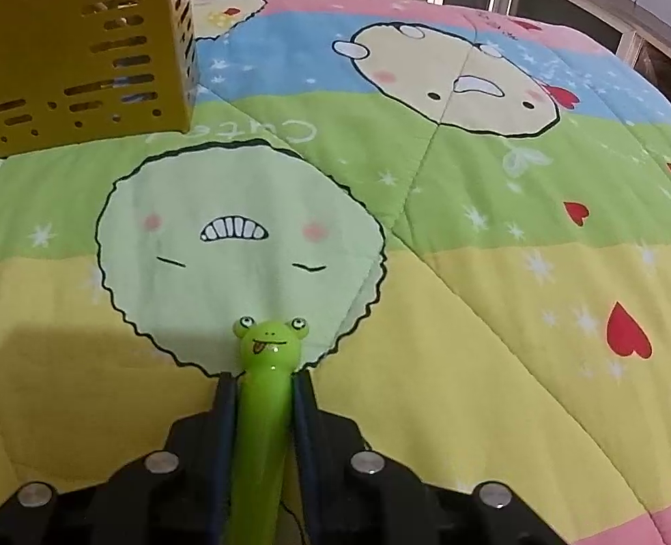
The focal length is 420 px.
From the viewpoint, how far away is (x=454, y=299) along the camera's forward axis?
0.149 metres

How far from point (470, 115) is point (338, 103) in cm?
7.6

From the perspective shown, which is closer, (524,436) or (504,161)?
(524,436)

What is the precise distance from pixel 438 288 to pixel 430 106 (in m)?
0.122

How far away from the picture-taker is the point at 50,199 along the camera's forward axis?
158 millimetres

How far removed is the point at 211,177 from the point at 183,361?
0.085 metres

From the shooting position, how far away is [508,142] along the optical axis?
0.207 metres

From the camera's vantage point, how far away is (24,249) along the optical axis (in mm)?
141

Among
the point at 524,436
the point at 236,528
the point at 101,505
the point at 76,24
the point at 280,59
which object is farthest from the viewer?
the point at 280,59

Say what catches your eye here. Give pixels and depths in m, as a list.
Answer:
- green frog-handled utensil (264, 426): 0.102 m
- yellow holder (56, 37): 0.143 m

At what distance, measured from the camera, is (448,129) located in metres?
0.209

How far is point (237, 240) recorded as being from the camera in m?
0.154

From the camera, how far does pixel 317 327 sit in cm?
13.8

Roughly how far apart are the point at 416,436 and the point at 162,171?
148 millimetres

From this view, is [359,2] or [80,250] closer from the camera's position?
[80,250]

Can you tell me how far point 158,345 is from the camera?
127mm

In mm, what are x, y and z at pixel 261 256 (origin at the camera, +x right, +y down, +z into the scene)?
(-27, -6, 152)

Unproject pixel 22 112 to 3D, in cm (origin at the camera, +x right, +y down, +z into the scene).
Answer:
(-16.3, -8.8, 16.6)
